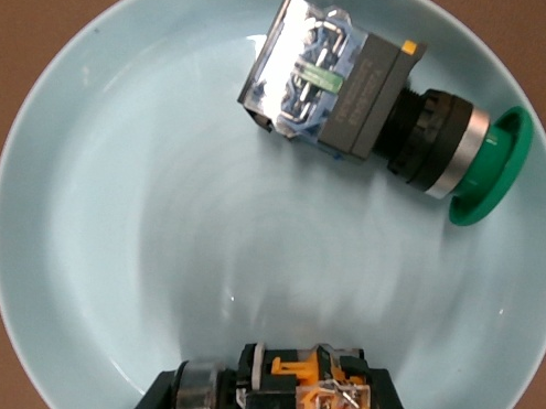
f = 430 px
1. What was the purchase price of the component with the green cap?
The photo cannot show its price.
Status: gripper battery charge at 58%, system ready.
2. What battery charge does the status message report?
58%
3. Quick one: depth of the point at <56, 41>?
The point at <56, 41> has a depth from the camera of 155 mm.
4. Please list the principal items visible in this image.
A pale dish, two electrical-looking components, and a brown surface.
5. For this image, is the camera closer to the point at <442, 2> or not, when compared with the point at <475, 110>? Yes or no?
no
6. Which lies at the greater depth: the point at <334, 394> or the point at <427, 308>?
Comparing how far the point at <334, 394> and the point at <427, 308> are from the camera, the farther is the point at <427, 308>.
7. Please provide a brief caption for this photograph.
Electrical components in and near a pale dish
